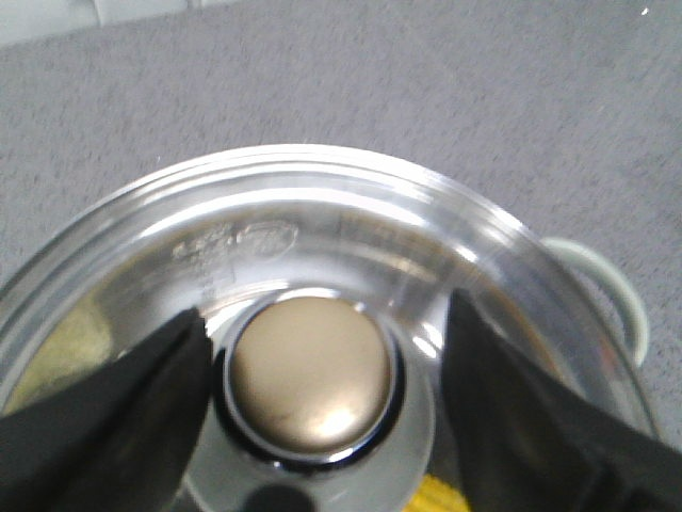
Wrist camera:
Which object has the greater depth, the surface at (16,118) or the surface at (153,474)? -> surface at (16,118)
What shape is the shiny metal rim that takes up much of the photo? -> Round, like a circle
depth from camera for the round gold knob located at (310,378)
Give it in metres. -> 0.119
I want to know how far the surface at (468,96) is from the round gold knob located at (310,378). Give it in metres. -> 0.410
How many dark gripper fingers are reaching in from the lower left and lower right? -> There are two dark gripper fingers.
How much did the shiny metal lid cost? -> The photo can't tell us what the lid cost.
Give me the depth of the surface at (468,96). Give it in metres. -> 0.478
